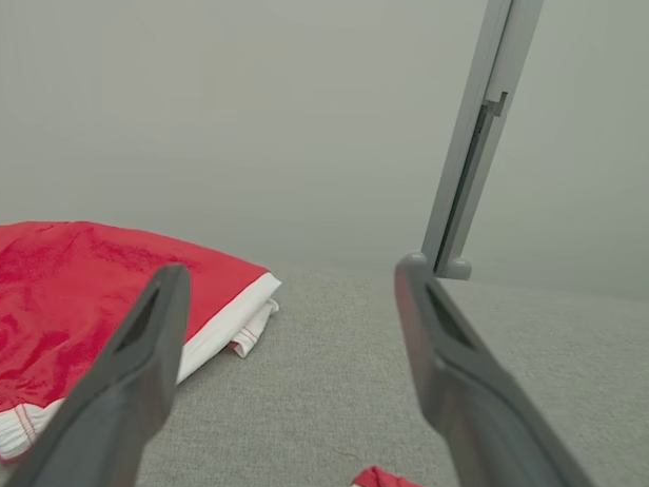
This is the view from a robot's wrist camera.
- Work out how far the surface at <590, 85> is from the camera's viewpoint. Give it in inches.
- Depth: 28.6 inches.
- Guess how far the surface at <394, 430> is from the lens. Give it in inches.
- The depth is 11.7 inches.
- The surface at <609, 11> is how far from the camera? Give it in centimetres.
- Estimated at 68.4 centimetres.
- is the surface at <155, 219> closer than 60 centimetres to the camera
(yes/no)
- No
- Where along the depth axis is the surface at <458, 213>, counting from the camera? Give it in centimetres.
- That's 82.0 centimetres.
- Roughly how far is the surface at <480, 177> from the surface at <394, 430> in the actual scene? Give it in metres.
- I'd say 0.566 metres.
